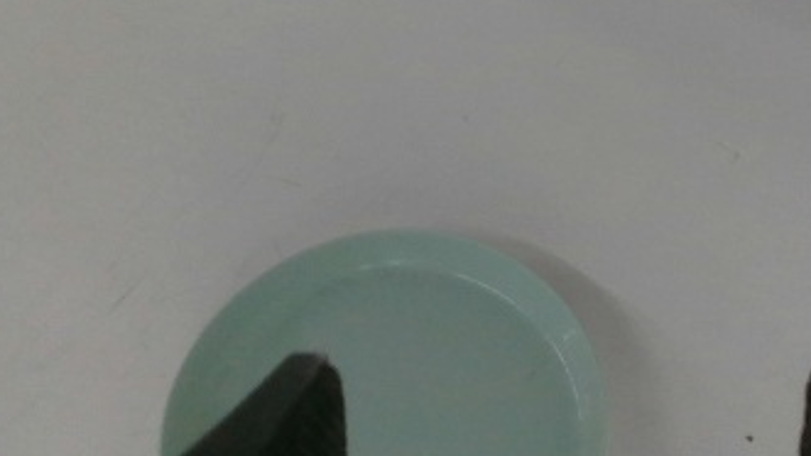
How far is the green bowl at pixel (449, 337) in front of your fingers, counting only the gripper's forward direction, in cm?
Answer:
34.6 cm
Operator check: the green bowl left or right of TCP?
Answer:
Left
